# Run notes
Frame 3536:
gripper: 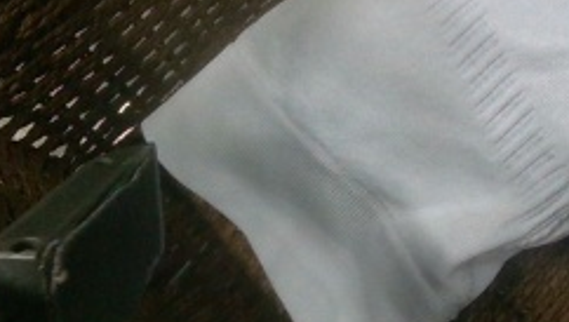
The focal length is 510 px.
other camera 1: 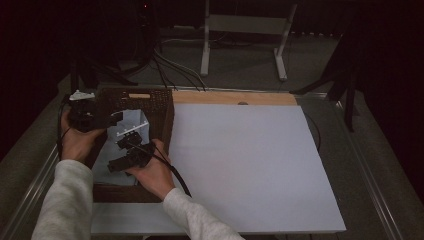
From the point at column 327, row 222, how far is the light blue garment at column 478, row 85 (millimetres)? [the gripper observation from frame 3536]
73
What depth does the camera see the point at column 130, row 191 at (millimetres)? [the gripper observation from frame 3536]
83
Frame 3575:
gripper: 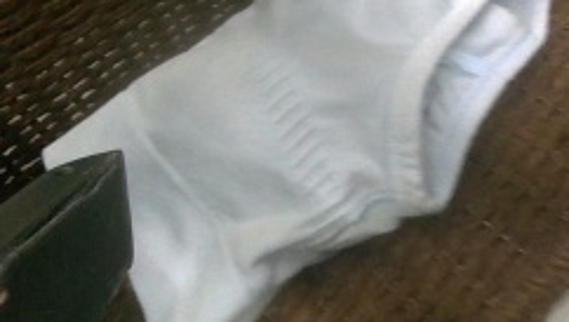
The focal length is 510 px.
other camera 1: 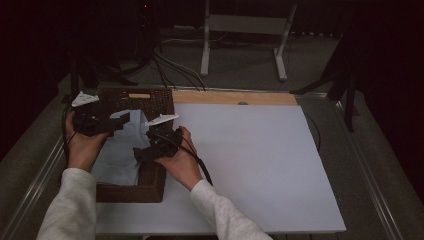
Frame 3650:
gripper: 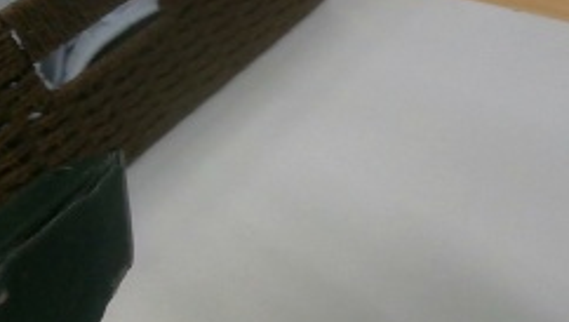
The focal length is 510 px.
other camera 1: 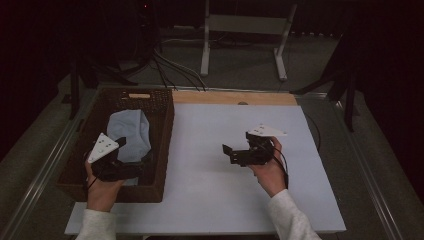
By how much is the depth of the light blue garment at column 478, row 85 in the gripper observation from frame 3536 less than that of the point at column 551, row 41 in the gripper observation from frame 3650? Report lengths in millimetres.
173
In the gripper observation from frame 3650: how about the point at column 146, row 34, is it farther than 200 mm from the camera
Yes.
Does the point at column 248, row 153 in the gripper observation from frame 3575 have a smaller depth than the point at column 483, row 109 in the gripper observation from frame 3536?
No.
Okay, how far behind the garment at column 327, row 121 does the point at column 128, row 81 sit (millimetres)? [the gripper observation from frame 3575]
101
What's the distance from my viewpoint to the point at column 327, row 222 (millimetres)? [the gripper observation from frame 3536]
190
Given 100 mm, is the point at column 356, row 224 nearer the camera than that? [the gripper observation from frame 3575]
No.
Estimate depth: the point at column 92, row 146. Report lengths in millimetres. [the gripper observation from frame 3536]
252
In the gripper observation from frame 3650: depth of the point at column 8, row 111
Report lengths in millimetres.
257
